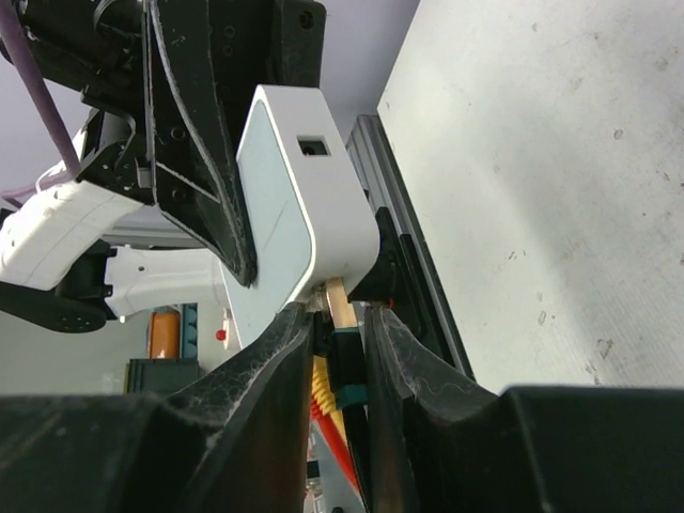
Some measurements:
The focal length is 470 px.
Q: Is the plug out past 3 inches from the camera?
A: yes
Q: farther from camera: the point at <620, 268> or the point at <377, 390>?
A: It would be the point at <620, 268>.
